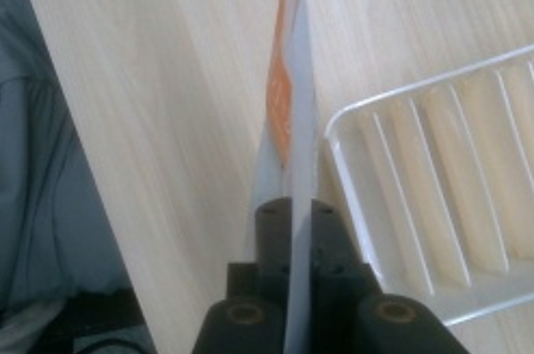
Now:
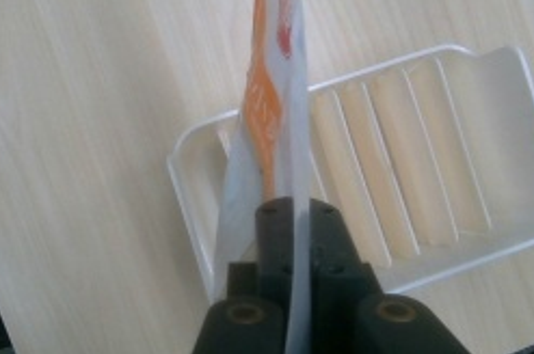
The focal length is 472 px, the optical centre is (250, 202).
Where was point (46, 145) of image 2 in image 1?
[182, 130]
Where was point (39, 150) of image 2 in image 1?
[176, 134]
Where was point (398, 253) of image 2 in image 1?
out of view
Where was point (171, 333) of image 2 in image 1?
hidden
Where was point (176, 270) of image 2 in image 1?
hidden
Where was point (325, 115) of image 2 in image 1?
[482, 96]
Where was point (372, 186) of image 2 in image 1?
out of view
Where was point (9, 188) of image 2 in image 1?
[147, 172]
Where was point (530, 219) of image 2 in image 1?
out of view
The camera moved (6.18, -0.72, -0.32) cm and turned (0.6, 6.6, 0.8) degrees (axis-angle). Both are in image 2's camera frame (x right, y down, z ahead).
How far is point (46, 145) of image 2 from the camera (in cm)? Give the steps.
Match in image 1: (182, 130)
Lens distortion: small
With the camera's turn undone = (182, 130) rotated by (-0.6, -6.6, -0.8) degrees = (124, 135)
Disparity in x = 124 - 46 = 78 px
Pixels from centre = 124 - 250 = -126 px
Depth = (focal length × move right - pixels from centre × move ahead) / disparity = (472 × 6.18 - (-126) × (-0.32)) / 78 = (2916.96 - 40.32) / 78 = 2876.64 / 78 = 36.9 cm
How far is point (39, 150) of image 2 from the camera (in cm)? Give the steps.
Match in image 1: (176, 134)
Lens distortion: small
With the camera's turn undone = (176, 134) rotated by (-0.6, -6.6, -0.8) degrees = (118, 139)
Disparity in x = 118 - 39 = 79 px
Pixels from centre = 118 - 250 = -132 px
Depth = (focal length × move right - pixels from centre × move ahead) / disparity = (472 × 6.18 - (-132) × (-0.32)) / 79 = (2916.96 - 42.24) / 79 = 2874.72 / 79 = 36.4 cm
